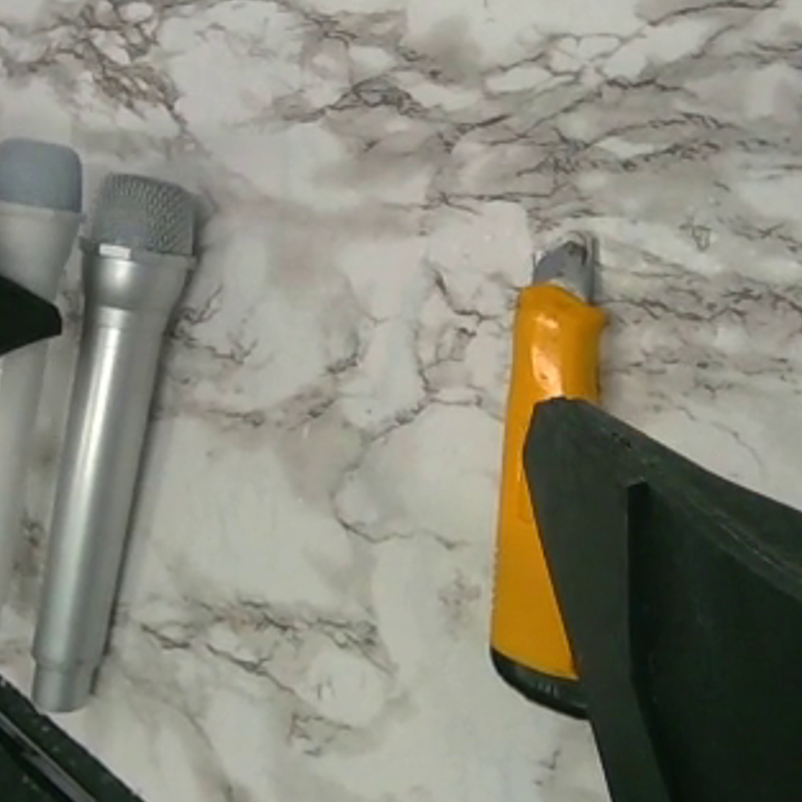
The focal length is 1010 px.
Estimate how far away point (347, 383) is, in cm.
37.9
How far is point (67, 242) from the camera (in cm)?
44.5
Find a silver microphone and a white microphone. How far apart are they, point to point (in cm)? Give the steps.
Silver microphone: at (142, 237), depth ≈ 41.0 cm
White microphone: at (29, 208), depth ≈ 43.0 cm
Gap in the image plane ≈ 5.3 cm
Depth gap = 43.0 - 41.0 = 2.0 cm
Distance = sqrt(gap in the image plane^2 + depth gap^2) = sqrt(5.3^2 + 2.0^2) = 5.7 cm
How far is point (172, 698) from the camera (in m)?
0.419
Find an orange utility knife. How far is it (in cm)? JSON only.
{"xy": [559, 324], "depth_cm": 30.8}
